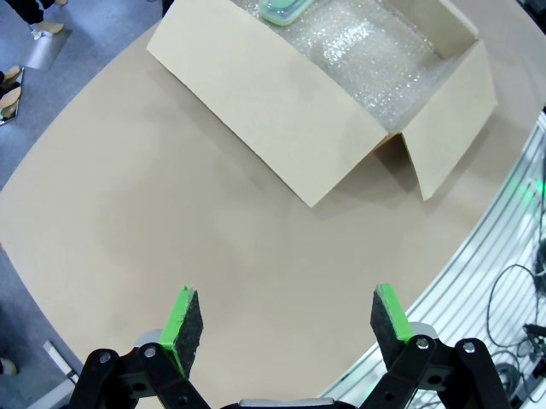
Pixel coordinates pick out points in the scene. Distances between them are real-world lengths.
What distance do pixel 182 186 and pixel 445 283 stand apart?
1.688 feet

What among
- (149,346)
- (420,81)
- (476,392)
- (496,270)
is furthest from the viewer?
(496,270)

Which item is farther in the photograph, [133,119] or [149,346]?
[133,119]

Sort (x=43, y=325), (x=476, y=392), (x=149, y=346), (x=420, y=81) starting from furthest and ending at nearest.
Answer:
(x=43, y=325)
(x=420, y=81)
(x=149, y=346)
(x=476, y=392)

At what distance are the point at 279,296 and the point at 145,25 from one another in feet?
5.760

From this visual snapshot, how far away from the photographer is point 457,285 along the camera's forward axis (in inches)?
21.17

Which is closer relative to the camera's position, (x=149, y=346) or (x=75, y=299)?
(x=149, y=346)

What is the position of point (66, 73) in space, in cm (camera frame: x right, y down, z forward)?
(-123.3, -81.2, 143.6)

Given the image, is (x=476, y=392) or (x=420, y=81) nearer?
(x=476, y=392)

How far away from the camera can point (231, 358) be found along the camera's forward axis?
388mm

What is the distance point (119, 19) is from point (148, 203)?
1744mm

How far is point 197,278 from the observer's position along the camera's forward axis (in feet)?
1.299

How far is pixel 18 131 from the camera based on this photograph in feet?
4.593

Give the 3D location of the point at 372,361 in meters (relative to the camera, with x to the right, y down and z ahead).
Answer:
(0.189, 0.290, 0.517)

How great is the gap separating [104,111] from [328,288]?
0.420 m

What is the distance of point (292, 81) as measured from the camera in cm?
33.5

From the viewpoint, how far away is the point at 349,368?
15.42 inches

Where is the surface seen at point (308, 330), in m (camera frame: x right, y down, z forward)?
(0.048, 0.163, 0.394)

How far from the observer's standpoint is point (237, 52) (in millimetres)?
347

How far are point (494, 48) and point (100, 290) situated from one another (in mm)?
824

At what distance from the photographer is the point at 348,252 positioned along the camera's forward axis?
1.324 ft

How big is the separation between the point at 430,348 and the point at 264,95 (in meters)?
0.327

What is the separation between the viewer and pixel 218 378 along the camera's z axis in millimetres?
385
